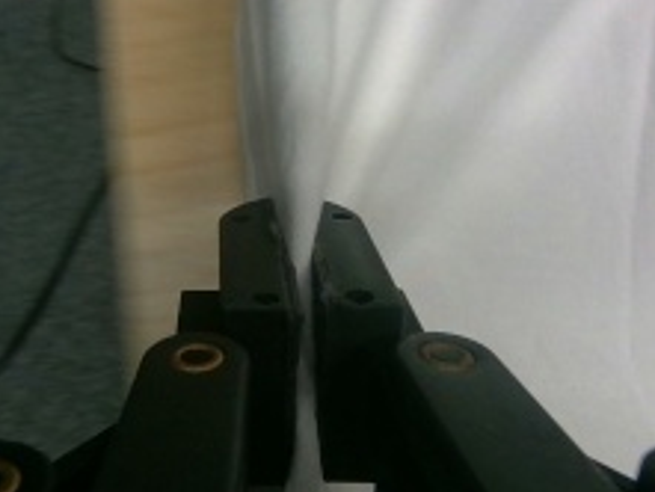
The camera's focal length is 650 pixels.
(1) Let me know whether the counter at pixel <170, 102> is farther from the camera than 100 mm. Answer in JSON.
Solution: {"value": true}
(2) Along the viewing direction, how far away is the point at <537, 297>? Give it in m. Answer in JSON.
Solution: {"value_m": 0.163}
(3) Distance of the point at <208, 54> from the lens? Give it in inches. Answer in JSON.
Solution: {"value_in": 6.1}
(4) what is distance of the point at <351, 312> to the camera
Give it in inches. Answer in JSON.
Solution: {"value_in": 3.1}
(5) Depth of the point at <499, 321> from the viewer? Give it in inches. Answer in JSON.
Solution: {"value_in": 6.3}
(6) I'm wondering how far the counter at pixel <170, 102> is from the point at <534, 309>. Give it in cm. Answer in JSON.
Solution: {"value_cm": 9.9}
